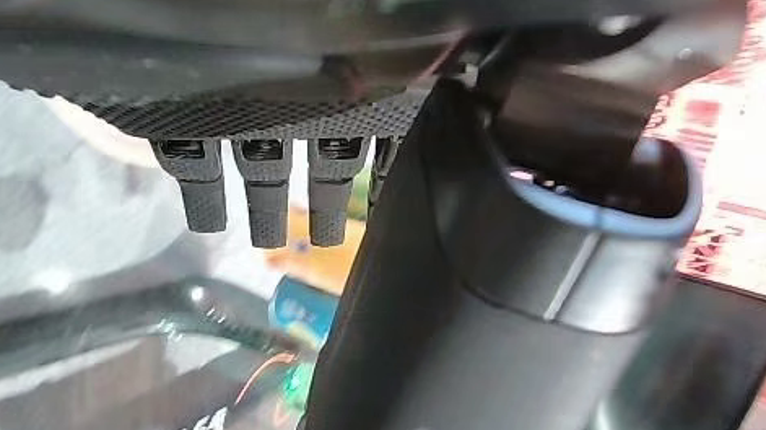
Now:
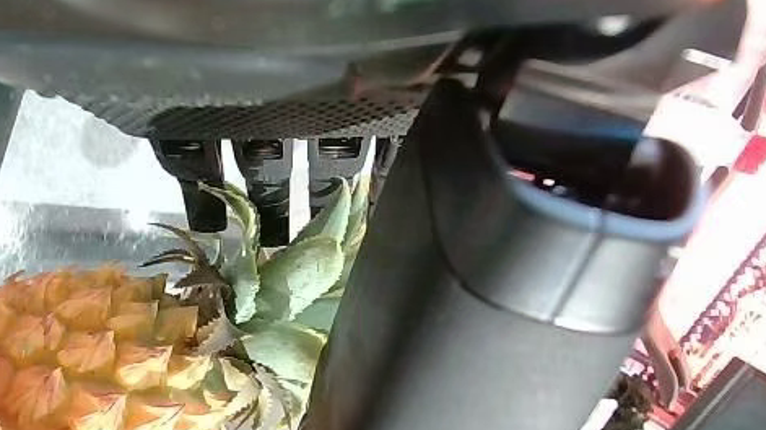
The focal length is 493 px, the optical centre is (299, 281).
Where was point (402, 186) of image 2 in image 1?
on the gripper
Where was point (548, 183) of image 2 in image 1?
on the gripper
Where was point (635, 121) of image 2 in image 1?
on the gripper
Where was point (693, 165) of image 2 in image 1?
on the gripper
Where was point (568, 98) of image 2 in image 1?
on the gripper
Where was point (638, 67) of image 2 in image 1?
on the gripper
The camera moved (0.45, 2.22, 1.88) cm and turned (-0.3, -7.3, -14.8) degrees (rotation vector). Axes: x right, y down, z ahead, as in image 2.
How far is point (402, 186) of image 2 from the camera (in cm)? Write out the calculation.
Match in image 1: it moves with the camera, so can't triangulate
Depth ≈ 5.8 cm
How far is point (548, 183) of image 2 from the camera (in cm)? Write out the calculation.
Match in image 1: it moves with the camera, so can't triangulate
Depth ≈ 5.8 cm
